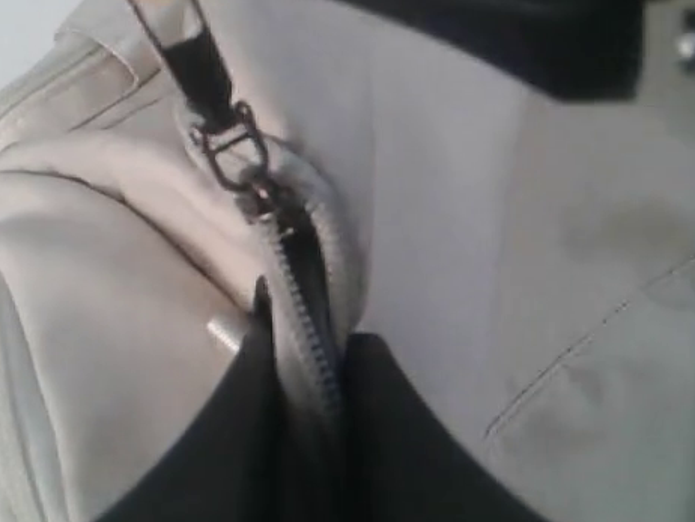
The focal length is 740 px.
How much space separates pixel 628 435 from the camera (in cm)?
23.1

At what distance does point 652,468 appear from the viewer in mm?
231

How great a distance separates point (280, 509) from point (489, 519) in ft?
0.111

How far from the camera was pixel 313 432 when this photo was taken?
9.9cm

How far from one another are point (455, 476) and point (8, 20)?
1.642 feet

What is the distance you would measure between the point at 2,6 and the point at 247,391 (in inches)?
19.18

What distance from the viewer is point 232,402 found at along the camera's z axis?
0.311ft

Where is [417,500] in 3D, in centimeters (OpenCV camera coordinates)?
(0.7, 2.3, 7.6)

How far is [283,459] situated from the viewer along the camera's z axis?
9.9 centimetres

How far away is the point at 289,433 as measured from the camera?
10.0cm

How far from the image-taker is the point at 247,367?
0.104m

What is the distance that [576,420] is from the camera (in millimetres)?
232

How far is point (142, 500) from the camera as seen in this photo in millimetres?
75

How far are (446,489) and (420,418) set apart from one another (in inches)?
0.58

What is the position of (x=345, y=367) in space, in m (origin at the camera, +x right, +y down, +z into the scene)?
(0.000, 0.015, 0.105)

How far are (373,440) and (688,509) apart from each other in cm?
17.7

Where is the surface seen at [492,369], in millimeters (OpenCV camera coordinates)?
(44, 32, 232)
